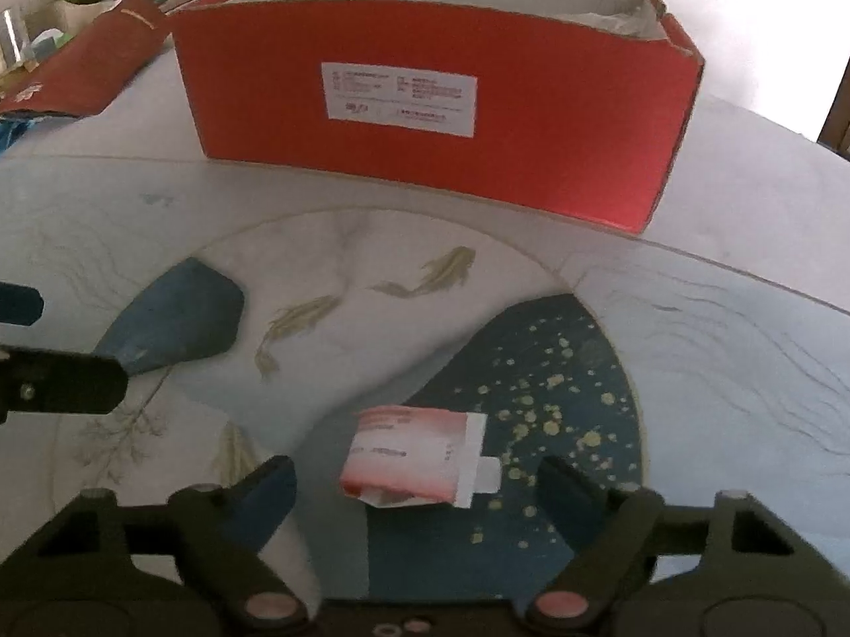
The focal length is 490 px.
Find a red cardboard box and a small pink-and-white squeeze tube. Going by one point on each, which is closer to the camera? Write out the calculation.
Red cardboard box: at (436, 110), depth ≈ 22.2 cm
Small pink-and-white squeeze tube: at (416, 456), depth ≈ 14.7 cm
Depths: 14.7 < 22.2
Answer: small pink-and-white squeeze tube
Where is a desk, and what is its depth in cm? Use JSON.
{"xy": [760, 361], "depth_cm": 19.7}
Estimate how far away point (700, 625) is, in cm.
4.7
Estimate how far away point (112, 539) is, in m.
0.065
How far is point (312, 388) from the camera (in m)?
0.190
